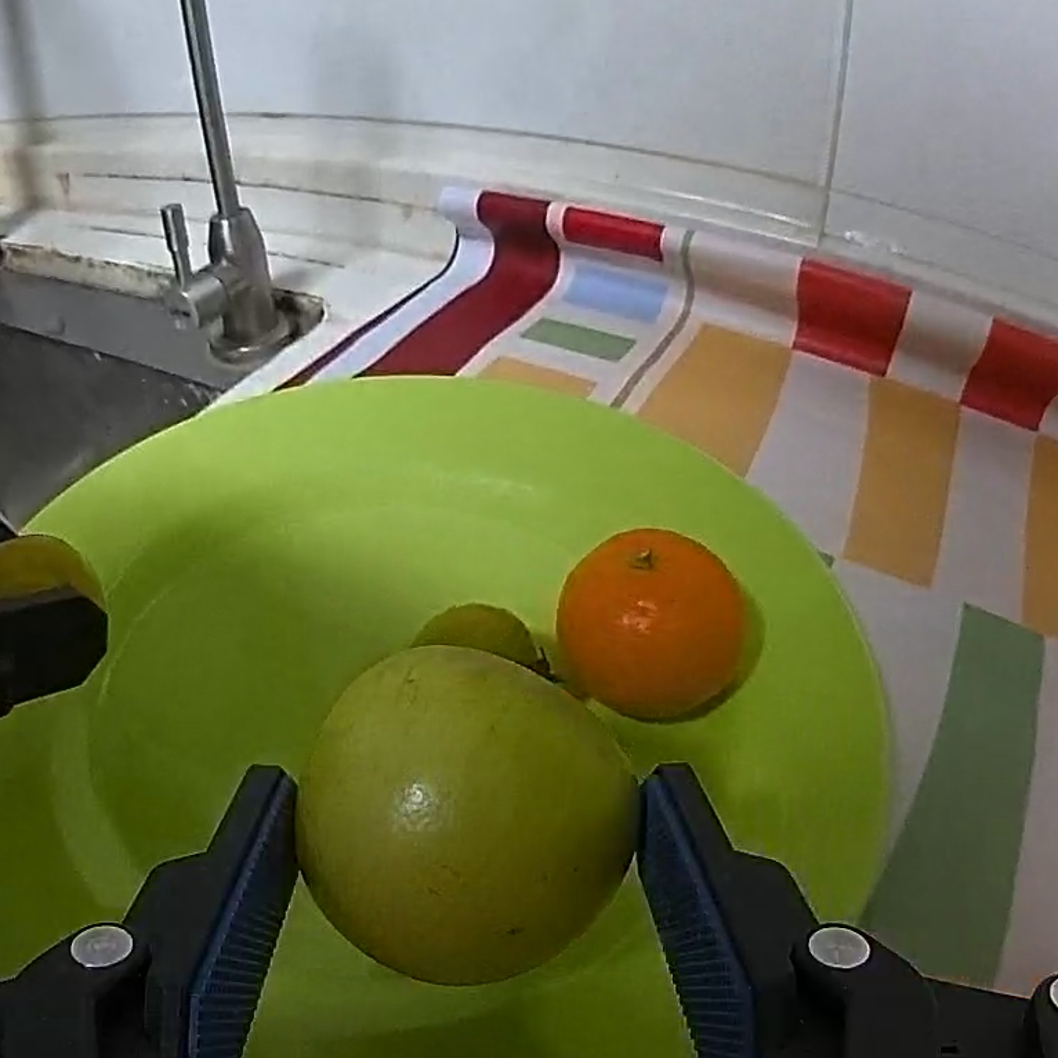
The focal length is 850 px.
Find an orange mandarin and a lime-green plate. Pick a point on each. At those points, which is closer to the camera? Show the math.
Orange mandarin: pixel (653, 624), depth ≈ 16.7 cm
Lime-green plate: pixel (209, 600), depth ≈ 21.3 cm
Comparison: 16.7 < 21.3
Answer: orange mandarin
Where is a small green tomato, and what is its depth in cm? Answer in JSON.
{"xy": [29, 572], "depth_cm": 14.3}
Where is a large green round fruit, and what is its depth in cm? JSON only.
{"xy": [467, 834], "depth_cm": 9.8}
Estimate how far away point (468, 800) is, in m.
0.100
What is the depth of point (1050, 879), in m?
0.149
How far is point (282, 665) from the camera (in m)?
0.198
